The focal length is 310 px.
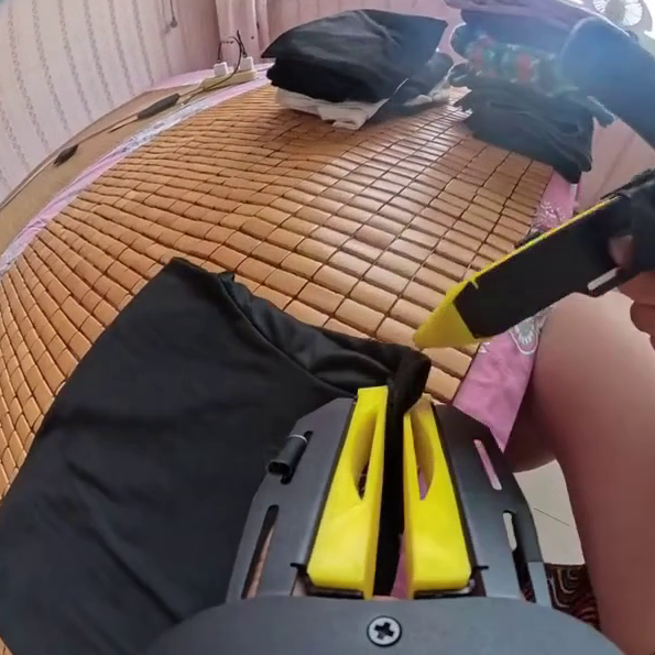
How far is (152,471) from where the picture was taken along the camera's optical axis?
0.599 feet

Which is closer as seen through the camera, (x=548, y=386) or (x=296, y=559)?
(x=296, y=559)

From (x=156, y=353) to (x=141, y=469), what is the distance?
8.7cm

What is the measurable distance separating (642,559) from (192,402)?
30.4cm

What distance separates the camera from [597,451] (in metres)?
0.136

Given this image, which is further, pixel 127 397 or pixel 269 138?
pixel 269 138

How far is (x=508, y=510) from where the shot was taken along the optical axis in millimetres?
59

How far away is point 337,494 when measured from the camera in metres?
0.073

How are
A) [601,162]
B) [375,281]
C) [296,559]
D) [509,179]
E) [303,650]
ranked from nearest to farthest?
[303,650], [296,559], [375,281], [509,179], [601,162]

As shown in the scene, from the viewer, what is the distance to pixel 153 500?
17.2cm

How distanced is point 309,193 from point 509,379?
0.305m

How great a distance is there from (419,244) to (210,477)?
10.60 inches

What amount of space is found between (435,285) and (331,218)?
139mm

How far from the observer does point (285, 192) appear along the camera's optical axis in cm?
37.6

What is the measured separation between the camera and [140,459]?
0.188 metres

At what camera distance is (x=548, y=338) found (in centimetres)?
21.3

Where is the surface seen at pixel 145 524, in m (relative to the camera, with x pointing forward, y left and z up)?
(0.163, 0.129, -0.120)

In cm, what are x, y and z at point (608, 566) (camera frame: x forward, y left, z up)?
(9.2, -16.0, -13.5)

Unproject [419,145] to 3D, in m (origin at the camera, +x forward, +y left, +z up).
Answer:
(0.439, -0.128, 0.292)

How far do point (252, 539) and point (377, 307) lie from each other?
211mm

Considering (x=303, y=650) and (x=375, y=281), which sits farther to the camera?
(x=375, y=281)

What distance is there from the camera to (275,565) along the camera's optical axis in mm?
55

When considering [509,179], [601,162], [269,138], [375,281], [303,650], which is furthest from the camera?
[601,162]
